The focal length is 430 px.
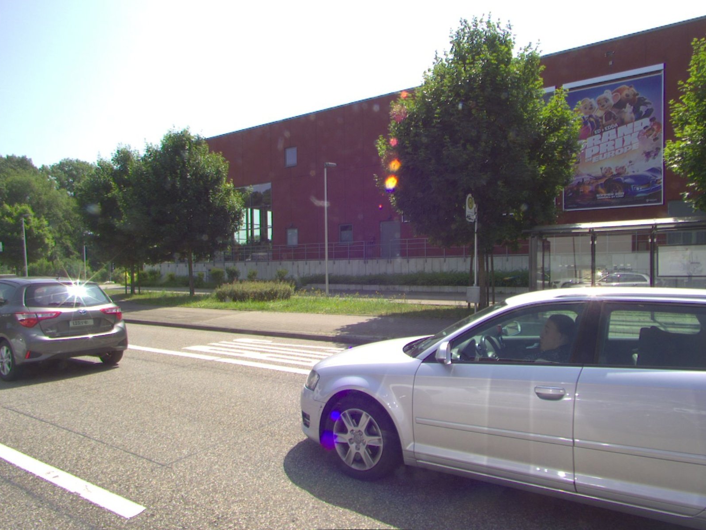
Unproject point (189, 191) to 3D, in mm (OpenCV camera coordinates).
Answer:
(-7773, -3354, 20794)

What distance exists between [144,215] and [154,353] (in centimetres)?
1319

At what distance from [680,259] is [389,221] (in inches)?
726

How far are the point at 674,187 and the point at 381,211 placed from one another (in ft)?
51.3

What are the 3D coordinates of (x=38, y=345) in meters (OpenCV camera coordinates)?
(-4.53, 1.12, 6.32)

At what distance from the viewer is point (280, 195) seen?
33366 millimetres

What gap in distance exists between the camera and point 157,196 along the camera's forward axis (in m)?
20.4

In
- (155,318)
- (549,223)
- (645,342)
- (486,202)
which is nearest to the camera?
(645,342)

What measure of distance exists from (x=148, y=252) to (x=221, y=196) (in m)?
4.44

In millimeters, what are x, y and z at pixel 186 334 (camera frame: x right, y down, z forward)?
(-4505, 1811, 11828)

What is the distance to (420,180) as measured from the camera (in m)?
12.2

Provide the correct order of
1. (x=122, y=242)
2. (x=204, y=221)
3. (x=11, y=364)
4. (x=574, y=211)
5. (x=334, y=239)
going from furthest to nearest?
(x=334, y=239)
(x=122, y=242)
(x=574, y=211)
(x=204, y=221)
(x=11, y=364)

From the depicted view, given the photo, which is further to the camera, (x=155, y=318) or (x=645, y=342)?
(x=155, y=318)

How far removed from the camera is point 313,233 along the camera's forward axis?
31658 mm

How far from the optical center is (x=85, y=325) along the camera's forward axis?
691cm

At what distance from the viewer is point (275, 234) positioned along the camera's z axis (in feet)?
110

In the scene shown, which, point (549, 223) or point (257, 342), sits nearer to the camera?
point (257, 342)

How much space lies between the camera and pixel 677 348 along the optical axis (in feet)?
9.47

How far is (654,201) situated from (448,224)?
1375 cm

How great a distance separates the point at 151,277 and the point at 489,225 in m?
30.1

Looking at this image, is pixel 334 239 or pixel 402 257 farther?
pixel 334 239

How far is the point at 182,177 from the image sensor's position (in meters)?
20.8

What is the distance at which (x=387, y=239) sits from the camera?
28.4 meters
